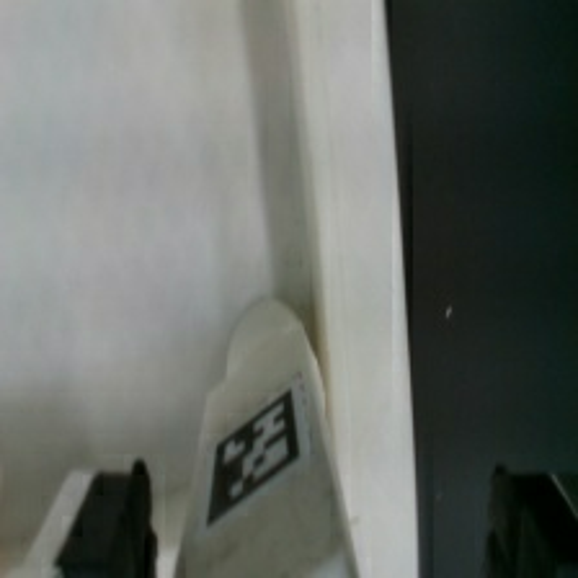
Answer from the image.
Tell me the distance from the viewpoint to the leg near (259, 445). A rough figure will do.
9 centimetres

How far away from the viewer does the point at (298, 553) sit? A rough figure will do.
7 centimetres

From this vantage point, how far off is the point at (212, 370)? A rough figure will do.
15 centimetres

